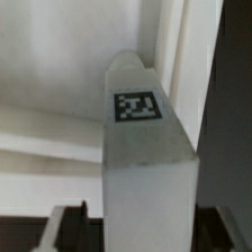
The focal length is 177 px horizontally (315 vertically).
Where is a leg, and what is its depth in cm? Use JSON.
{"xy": [146, 157], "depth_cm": 5.6}
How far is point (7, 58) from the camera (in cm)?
12.6
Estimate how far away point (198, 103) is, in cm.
11.9
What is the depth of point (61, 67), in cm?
13.1
